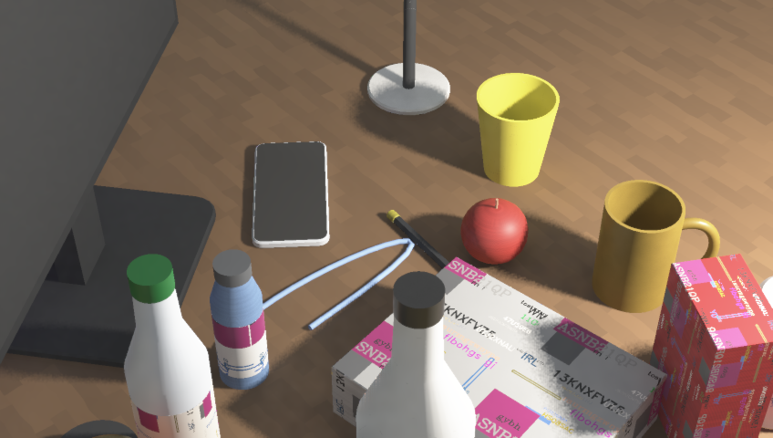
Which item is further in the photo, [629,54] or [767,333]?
[629,54]

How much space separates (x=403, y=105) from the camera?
1.315 metres

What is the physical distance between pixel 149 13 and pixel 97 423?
41.1 centimetres

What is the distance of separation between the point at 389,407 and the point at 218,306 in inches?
10.70

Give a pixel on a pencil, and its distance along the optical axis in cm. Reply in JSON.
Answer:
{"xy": [417, 238], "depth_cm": 115.8}

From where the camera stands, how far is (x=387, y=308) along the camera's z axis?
1.103 m

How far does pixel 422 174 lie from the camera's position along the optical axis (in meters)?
1.242

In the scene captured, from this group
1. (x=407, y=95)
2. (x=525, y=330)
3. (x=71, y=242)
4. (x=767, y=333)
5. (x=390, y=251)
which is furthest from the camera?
(x=407, y=95)

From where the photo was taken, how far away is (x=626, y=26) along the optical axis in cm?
144.4

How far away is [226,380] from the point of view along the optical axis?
3.387ft

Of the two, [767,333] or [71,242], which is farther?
[71,242]

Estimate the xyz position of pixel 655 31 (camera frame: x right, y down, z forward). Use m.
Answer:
(0.317, -0.220, 1.435)

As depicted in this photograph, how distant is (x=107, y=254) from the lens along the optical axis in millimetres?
1141

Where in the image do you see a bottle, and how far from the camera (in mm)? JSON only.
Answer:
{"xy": [166, 359], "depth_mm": 841}

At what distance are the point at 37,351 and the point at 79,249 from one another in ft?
0.320

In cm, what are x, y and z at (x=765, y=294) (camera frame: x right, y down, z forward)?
(29.3, 5.8, 94.6)

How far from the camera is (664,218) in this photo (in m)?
1.094

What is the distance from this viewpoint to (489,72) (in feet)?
4.507

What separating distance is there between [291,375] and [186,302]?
0.434ft
